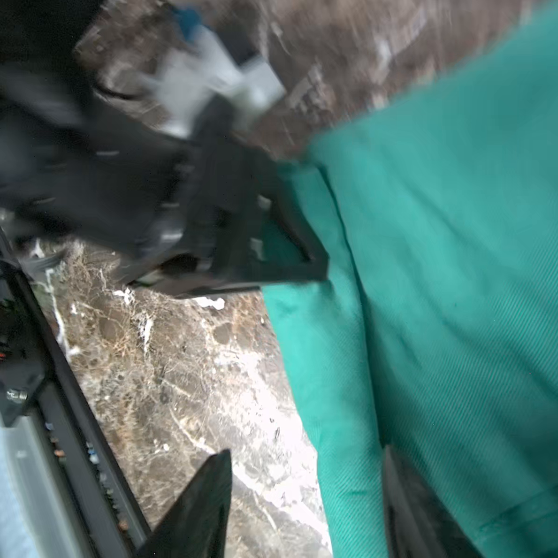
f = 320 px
the fabric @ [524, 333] left/right of gripper: right
depth at the fabric: 0.157 m
